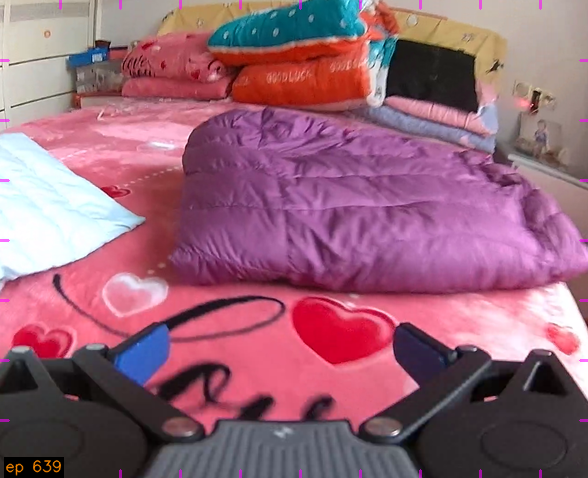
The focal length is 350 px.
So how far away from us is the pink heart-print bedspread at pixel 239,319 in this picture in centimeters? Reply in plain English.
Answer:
It's roughly 24.5 cm from the lens.
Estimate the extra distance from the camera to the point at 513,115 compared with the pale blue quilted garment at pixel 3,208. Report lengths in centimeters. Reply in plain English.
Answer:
About 111.2 cm further away.
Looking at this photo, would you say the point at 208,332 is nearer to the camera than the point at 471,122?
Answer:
yes
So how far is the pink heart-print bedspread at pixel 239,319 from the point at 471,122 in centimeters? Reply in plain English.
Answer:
Straight line: 114.9 cm.
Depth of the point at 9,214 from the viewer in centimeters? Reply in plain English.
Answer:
Estimated at 21.8 cm.
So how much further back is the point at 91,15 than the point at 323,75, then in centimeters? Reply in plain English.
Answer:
My estimate is 75.9 cm.
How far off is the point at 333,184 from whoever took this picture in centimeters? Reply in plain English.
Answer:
Roughly 32.3 cm.
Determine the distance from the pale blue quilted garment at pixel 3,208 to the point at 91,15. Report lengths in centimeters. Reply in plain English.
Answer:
I'd say 260.9 cm.
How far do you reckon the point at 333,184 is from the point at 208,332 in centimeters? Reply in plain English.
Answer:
Looks like 17.9 cm.
